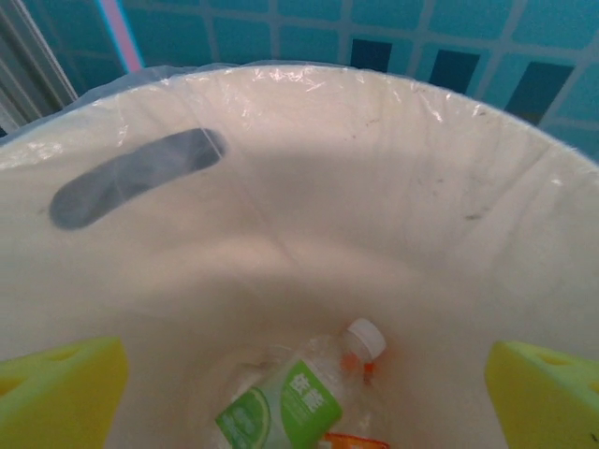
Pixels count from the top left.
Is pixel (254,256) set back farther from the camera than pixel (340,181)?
yes
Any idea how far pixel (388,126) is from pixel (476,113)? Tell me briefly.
Roughly 3.9 cm in a straight line.
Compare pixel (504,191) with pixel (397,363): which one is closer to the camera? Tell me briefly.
Looks like pixel (504,191).
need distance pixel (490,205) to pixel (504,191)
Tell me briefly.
Around 1.0 cm.
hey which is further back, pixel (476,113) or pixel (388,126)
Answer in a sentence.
Pixel (388,126) is further.
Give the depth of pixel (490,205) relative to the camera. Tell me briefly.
About 16.3 cm from the camera.
